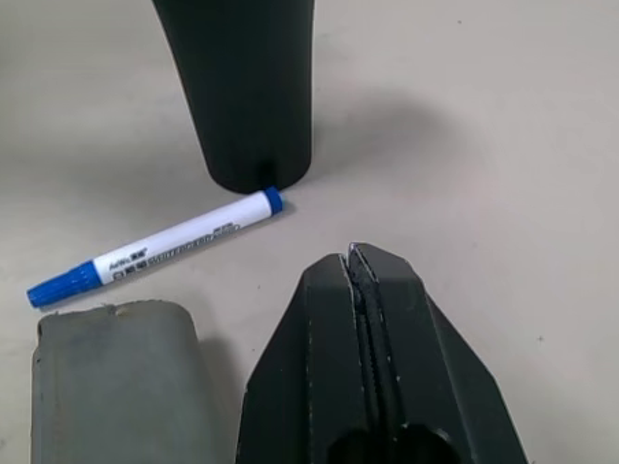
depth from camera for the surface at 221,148 27.7 cm.
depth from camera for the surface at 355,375 6.4 cm.
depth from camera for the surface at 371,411 6.2 cm.
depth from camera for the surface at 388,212 27.3 cm.
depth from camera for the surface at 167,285 24.8 cm.
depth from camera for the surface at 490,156 30.2 cm.
